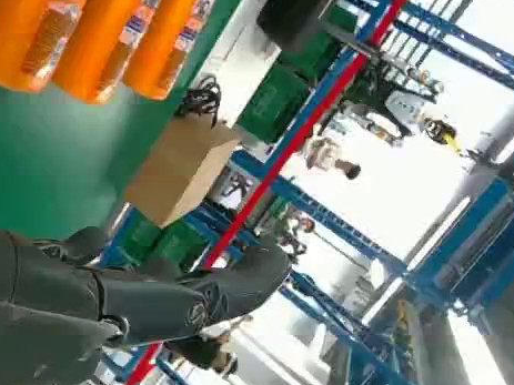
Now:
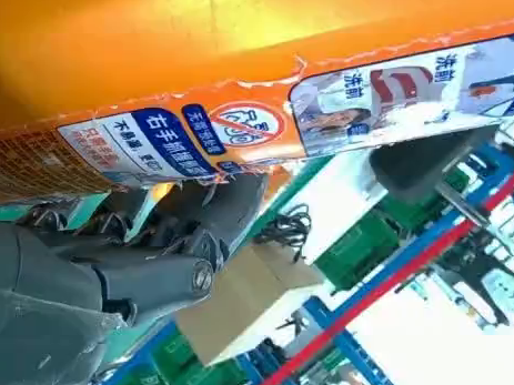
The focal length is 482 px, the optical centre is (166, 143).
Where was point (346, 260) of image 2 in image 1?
[268, 117]
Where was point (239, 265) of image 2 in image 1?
[166, 138]
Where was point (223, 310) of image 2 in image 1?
[164, 180]
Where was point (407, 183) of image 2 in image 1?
[291, 36]
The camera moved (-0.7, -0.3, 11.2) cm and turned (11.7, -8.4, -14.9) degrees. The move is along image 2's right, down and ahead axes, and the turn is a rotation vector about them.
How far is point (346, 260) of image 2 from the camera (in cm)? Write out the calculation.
Same point in image 1: (268, 117)
Lens distortion: small
Corrected for the turn = (268, 117) rotated by (-11.7, 8.4, 14.9) degrees = (337, 255)
Disparity in x = 337 - 346 = -9 px, too small to triangulate
Depth by eye ~ 216.7 cm
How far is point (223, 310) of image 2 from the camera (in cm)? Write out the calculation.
Same point in image 1: (164, 180)
Lens distortion: small
Corrected for the turn = (164, 180) rotated by (-11.7, 8.4, 14.9) degrees = (213, 289)
Disparity in y = 289 - 310 = -21 px
Pixels from centre = 289 - 143 = 146 px
Depth = (focal length * move down - pixels from centre * move ahead) / disparity = (482 * (-0.3) - 146 * 11.2) / (-21) = (-144.6 - 1635.2) / (-21) = -1779.8 / (-21) = 84.8 cm
